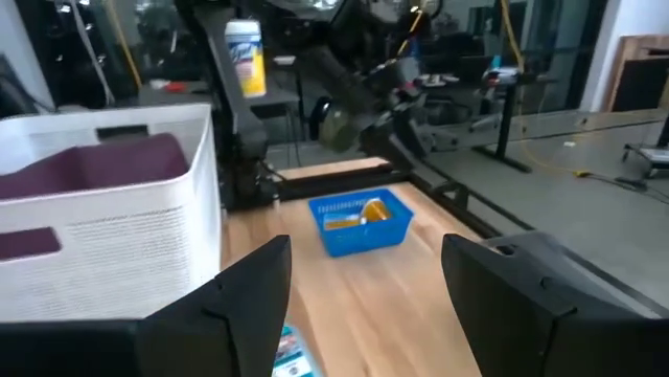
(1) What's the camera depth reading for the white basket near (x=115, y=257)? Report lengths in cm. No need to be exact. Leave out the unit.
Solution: 29
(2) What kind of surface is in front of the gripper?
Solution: A light wooden tabletop
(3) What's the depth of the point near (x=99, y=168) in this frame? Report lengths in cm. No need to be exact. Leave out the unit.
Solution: 39
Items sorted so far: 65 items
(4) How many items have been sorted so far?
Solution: 65 items
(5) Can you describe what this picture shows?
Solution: A black gripper reaches over a work table holding a large pale bin and a small blue basket, with robot arms and an office-like room behind.
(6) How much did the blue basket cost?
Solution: Can't tell from the photo
